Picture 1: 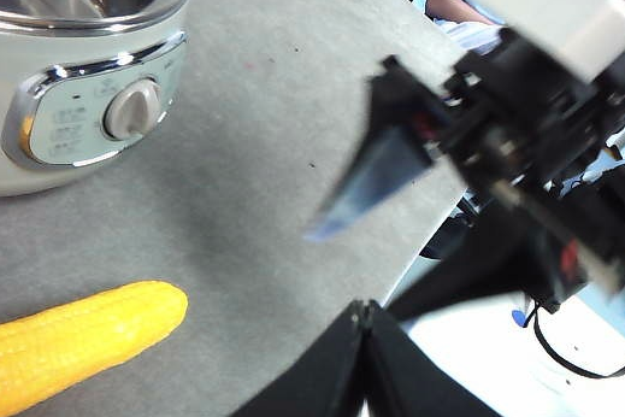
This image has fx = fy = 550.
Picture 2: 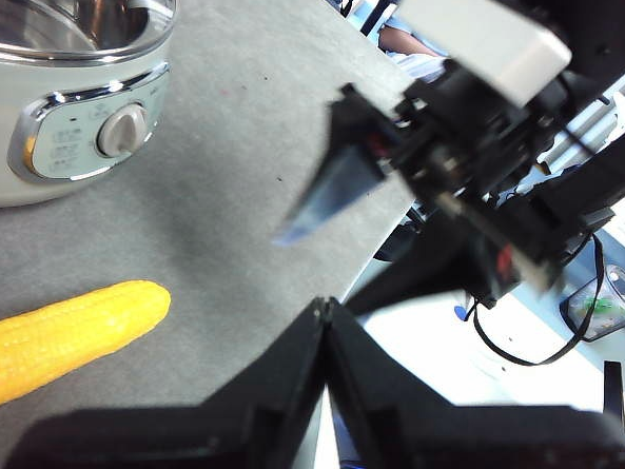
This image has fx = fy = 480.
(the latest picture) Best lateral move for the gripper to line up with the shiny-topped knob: left.
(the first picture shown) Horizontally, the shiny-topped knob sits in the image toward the left.
